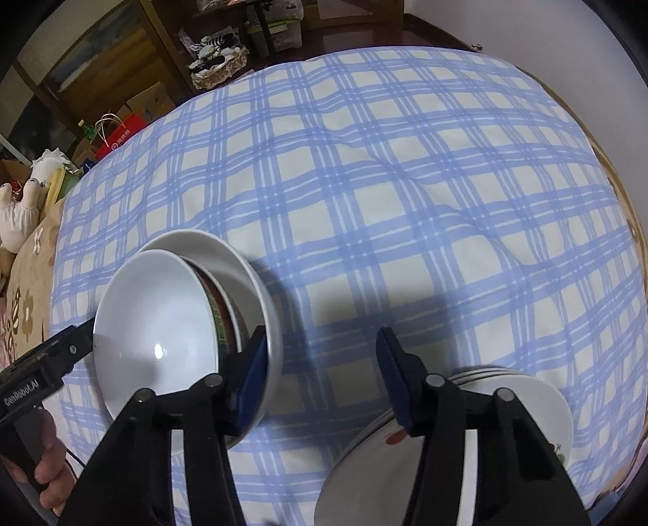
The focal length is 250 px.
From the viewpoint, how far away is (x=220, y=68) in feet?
2.431

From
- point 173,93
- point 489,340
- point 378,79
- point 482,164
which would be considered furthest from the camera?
point 173,93

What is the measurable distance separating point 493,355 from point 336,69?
1.074ft

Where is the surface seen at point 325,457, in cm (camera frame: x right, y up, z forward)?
(0.1, -12.9, 13.6)

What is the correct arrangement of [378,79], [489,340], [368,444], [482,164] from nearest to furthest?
[368,444]
[489,340]
[482,164]
[378,79]

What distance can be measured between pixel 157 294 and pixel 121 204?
20.9cm

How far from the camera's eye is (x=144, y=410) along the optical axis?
0.184 feet

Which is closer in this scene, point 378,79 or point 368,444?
point 368,444

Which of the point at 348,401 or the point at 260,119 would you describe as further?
the point at 260,119

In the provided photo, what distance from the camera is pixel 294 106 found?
223 millimetres

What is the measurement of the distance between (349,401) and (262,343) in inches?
3.12

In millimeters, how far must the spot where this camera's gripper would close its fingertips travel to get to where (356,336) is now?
29

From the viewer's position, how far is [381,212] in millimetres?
165

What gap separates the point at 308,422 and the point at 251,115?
287 mm

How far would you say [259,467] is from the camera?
13.7cm

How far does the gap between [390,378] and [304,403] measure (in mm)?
82

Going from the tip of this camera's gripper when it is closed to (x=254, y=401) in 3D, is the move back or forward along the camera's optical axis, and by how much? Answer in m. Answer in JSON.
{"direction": "back", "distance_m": 0.049}

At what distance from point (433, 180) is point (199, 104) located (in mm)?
300

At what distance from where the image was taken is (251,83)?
245 millimetres

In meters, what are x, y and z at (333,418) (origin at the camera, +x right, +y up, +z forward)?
(0.007, -0.098, 0.142)

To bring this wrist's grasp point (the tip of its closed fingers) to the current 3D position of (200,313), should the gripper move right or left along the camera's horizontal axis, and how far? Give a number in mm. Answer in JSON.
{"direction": "left", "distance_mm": 75}

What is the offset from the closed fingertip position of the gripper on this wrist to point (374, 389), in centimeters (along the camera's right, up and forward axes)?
(3.1, -3.9, 1.2)

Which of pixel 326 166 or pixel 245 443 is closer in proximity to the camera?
pixel 245 443

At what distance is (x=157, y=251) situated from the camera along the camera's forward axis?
110 mm

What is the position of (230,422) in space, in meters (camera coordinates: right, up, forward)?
(-0.029, -0.048, 0.063)

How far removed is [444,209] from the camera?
15.5 cm

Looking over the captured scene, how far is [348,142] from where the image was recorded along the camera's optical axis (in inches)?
7.87
